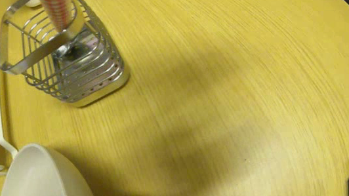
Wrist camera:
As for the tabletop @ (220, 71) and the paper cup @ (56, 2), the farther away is the tabletop.
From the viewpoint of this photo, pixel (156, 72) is 0.198 m away.
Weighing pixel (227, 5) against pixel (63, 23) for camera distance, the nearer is pixel (63, 23).
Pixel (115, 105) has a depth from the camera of 0.194 m.
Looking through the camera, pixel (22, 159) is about 0.157 m away.
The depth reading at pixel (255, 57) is 0.184 m.
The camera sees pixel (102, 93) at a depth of 0.187 m.
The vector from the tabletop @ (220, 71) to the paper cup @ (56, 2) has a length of 0.144 m.
